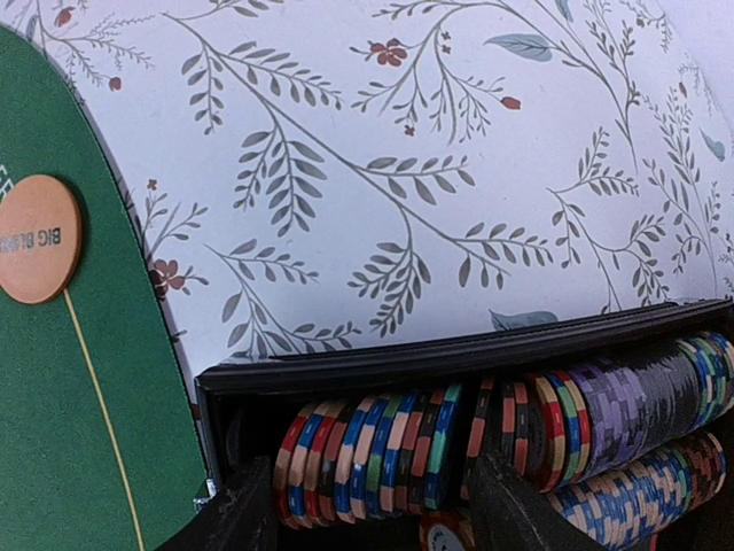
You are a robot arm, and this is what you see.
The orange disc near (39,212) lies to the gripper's left.
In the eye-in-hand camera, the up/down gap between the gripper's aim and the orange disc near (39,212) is 2.4 inches up.
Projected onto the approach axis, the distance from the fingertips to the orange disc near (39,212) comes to 1.8 inches.
